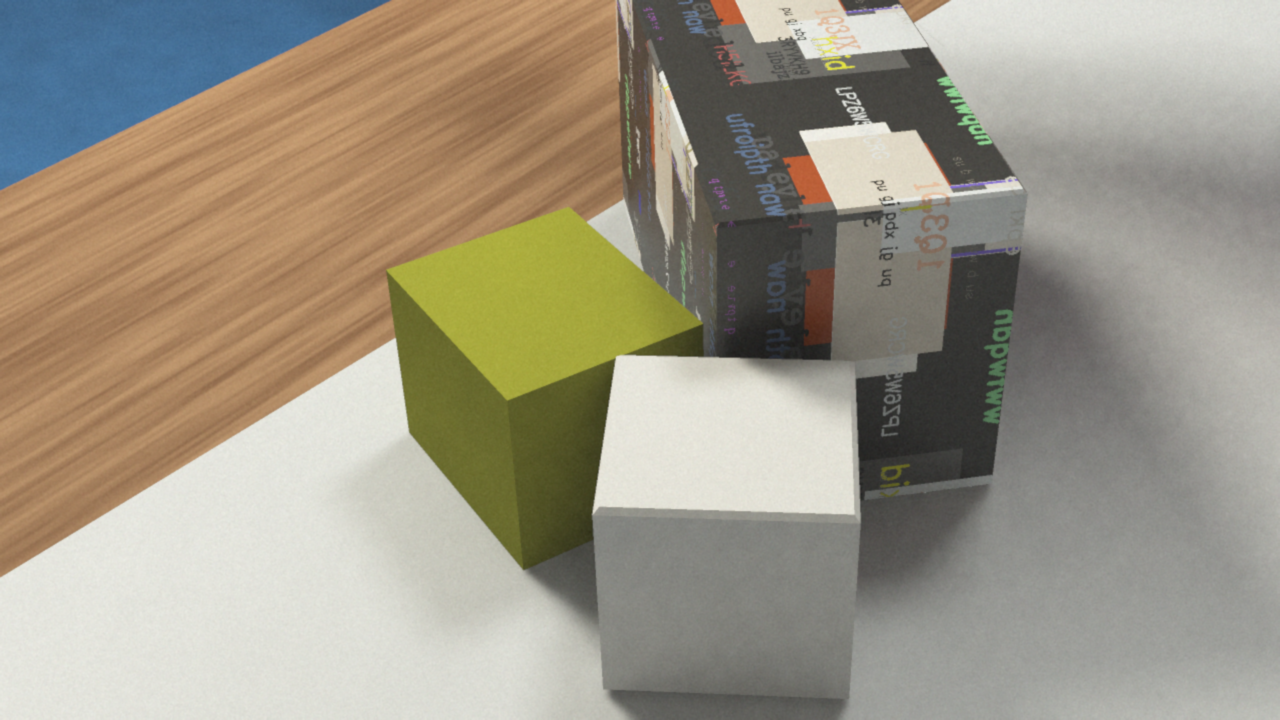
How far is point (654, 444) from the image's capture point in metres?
0.322

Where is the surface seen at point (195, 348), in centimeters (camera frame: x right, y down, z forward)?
(-11.4, -0.3, 43.8)

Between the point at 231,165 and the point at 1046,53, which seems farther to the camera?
the point at 1046,53

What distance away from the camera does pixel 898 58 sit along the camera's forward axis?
38.3 centimetres

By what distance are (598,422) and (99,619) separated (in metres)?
0.112

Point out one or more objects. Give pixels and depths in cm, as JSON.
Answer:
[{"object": "block", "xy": [526, 369], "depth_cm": 34.5}, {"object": "cube", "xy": [728, 526], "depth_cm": 30.7}]

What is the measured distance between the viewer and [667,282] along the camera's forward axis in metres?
0.410

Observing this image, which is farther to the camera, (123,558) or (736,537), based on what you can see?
(123,558)

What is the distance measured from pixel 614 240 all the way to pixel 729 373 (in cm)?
13.6

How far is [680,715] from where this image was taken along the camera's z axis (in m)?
0.331

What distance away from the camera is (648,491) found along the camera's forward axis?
311 mm

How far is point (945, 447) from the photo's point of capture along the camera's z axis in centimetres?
37.3

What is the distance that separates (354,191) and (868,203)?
0.209 m

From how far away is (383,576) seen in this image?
36.5cm

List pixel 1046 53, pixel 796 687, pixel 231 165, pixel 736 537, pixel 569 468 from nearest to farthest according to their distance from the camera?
pixel 736 537
pixel 796 687
pixel 569 468
pixel 231 165
pixel 1046 53

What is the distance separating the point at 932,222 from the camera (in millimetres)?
337

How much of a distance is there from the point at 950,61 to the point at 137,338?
0.268 meters

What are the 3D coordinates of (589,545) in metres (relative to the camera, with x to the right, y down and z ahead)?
(-0.011, 0.040, 0.371)
